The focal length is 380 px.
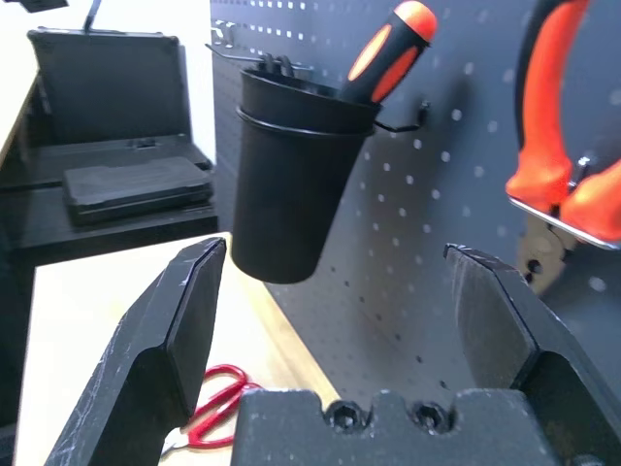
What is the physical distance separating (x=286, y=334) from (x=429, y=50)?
1.179ft

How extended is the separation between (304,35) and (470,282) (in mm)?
305

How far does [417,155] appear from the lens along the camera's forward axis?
0.807 feet

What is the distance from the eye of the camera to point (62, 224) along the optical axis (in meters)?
0.85

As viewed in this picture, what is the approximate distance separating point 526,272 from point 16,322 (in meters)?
0.99

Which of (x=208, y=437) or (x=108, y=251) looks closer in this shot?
(x=208, y=437)

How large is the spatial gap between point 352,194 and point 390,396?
26.5 centimetres

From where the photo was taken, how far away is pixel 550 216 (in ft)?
0.48

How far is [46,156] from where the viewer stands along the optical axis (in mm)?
1203

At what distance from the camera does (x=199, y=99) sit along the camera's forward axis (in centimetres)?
128.6

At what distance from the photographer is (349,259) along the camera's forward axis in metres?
0.34

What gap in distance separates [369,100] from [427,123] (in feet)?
0.18

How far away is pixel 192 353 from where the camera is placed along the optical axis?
0.09m

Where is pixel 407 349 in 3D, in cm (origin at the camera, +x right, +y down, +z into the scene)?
(7.6, 9.0, 28.8)

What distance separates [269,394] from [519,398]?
0.04 meters

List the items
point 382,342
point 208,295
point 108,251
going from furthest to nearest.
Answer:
point 108,251 → point 382,342 → point 208,295

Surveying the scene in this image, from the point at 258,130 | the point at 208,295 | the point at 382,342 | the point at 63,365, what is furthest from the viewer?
the point at 63,365

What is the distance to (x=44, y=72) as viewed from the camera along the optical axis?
47.70 inches

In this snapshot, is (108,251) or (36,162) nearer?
(108,251)

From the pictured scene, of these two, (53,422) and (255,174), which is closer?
(255,174)

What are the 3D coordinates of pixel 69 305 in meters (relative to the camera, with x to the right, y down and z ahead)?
(-0.304, 0.097, 0.489)

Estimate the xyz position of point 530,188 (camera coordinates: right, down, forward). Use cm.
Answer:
(8.6, -1.6, 14.7)

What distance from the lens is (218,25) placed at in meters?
0.54
